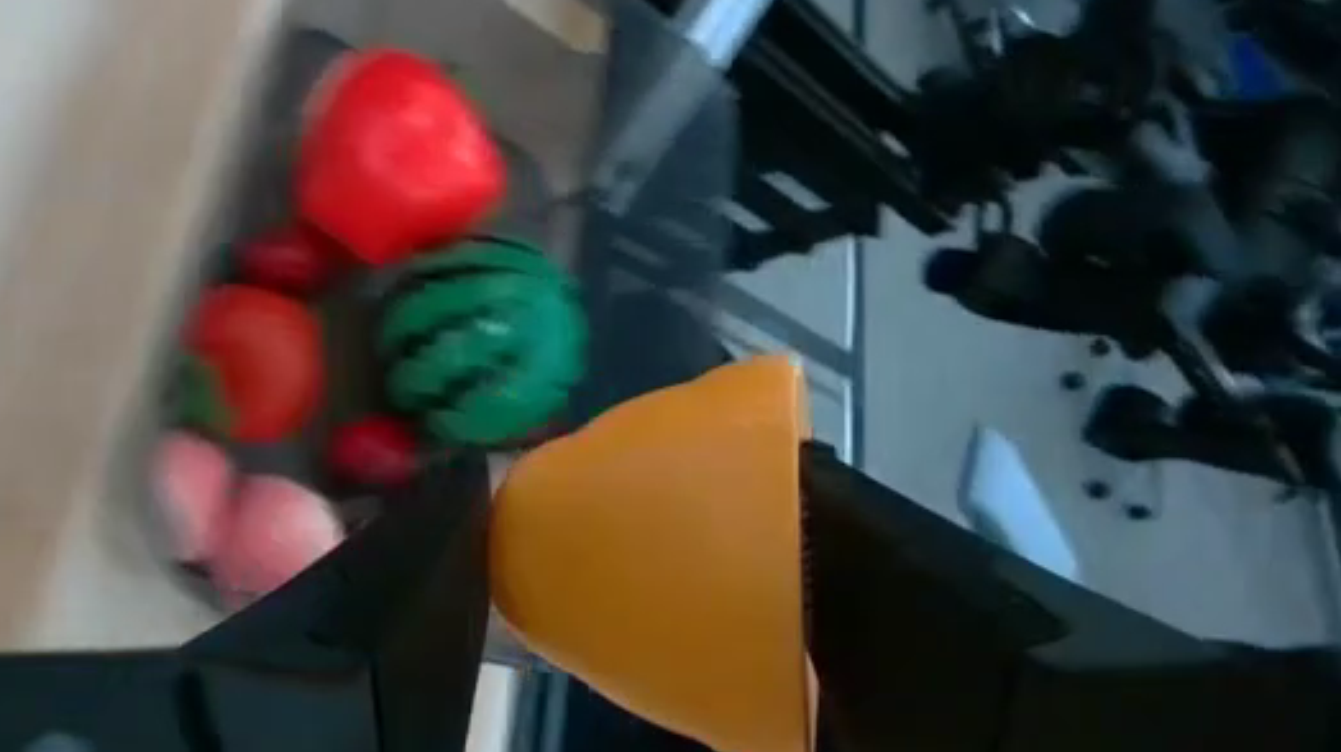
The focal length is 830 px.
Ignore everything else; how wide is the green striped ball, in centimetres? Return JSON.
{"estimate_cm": 6.0}
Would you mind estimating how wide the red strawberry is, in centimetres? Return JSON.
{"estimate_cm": 5.6}
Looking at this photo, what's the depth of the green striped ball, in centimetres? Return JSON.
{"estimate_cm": 22.5}
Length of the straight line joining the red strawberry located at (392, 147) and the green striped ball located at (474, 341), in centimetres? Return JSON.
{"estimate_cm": 5.5}
